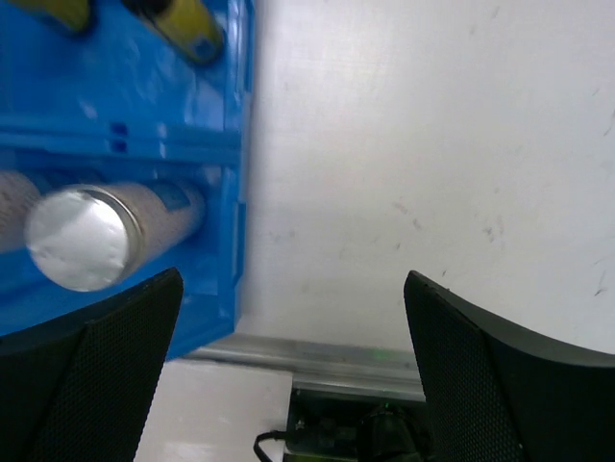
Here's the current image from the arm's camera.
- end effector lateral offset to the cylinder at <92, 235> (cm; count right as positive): -11.1
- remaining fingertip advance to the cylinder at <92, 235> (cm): 4.6
